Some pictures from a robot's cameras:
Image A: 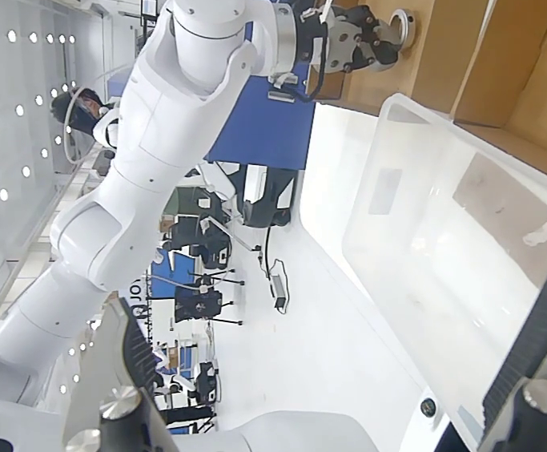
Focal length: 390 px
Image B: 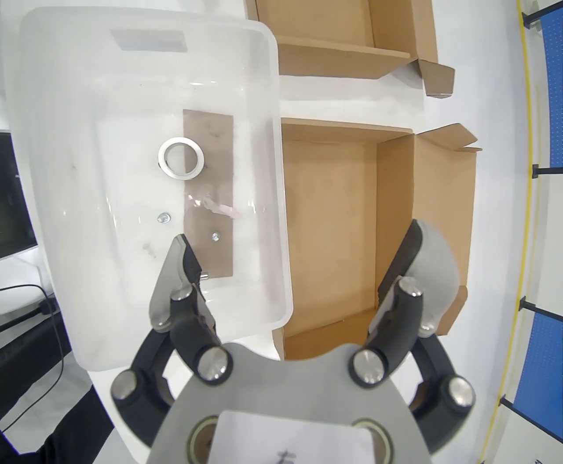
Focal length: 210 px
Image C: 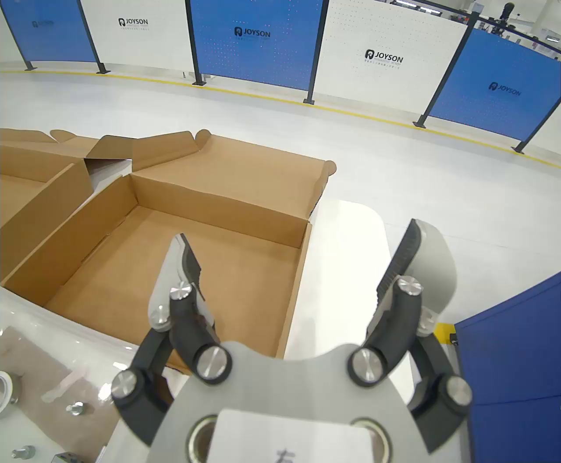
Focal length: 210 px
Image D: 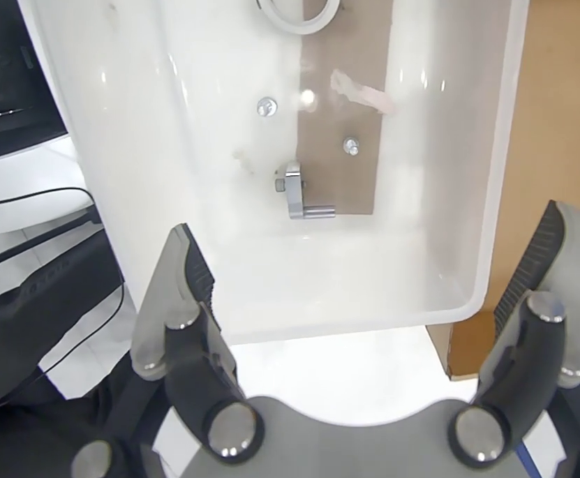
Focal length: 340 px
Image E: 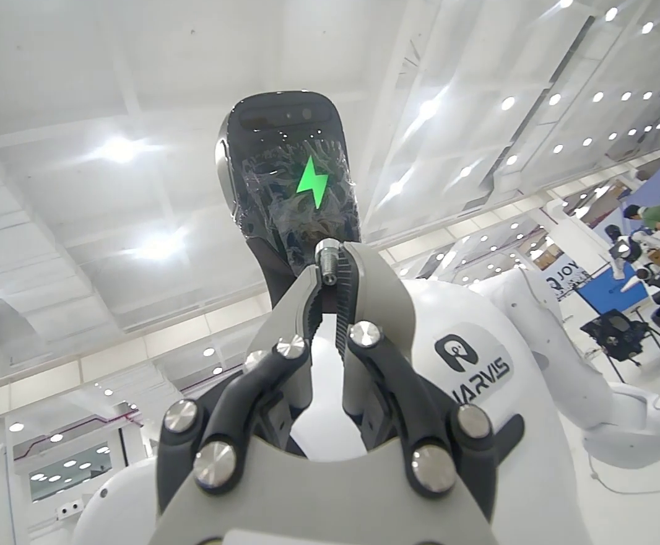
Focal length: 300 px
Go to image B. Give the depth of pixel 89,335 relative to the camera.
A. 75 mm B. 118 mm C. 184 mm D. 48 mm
C
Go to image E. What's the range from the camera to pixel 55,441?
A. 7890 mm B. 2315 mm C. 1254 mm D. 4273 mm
D
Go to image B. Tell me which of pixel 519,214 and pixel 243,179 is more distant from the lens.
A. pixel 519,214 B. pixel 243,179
A
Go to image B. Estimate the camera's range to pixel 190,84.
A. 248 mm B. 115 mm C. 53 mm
A
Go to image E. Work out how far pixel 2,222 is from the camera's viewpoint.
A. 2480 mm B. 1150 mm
A
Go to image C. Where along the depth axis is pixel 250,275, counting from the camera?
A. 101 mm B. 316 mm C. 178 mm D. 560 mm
B
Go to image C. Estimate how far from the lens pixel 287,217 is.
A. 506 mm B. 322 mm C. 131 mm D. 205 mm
B
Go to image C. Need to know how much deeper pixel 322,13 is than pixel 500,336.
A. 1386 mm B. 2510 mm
A
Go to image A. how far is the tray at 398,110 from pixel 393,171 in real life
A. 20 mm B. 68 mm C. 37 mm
B
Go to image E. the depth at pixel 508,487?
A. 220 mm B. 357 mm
A
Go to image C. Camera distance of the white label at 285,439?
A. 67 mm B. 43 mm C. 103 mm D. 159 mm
B
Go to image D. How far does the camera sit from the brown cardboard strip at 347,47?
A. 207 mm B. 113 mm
A
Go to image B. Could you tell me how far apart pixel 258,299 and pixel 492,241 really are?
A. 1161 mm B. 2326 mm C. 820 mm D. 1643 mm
B
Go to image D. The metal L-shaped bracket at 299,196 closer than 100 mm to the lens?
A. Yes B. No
B
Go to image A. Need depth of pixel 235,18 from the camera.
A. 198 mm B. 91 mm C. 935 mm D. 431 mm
D
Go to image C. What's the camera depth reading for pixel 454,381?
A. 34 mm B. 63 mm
B
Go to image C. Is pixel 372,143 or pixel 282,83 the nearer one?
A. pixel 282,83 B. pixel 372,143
B
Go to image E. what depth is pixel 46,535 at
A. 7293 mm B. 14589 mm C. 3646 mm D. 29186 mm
C
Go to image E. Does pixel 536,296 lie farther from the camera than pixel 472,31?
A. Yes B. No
B
